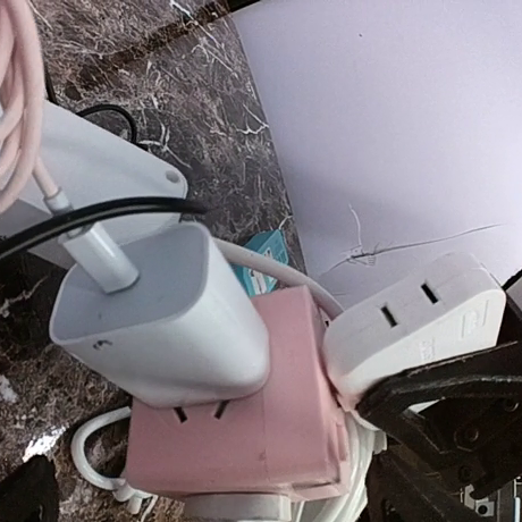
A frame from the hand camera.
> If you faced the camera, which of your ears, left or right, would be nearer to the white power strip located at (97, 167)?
right
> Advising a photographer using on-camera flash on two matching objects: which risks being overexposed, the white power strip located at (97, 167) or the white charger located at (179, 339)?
the white charger
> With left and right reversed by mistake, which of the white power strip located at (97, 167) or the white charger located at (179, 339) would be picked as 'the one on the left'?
the white charger
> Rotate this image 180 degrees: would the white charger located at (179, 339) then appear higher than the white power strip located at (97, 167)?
yes
